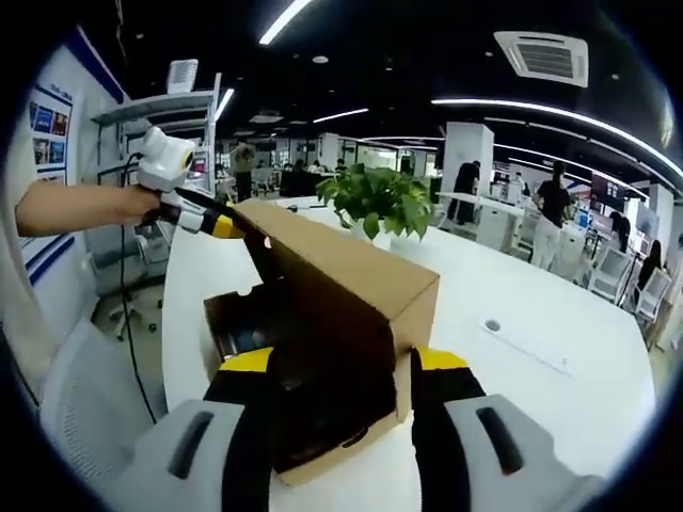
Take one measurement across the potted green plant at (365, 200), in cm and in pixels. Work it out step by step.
True span ~ 38.3 cm
Edge pixels: (317, 193), (433, 212)
Apparent span = sqrt((433 - 317)**2 + (212 - 193)**2) = 118 px
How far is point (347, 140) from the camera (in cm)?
579.2
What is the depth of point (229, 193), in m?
4.972
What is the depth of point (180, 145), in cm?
20.7
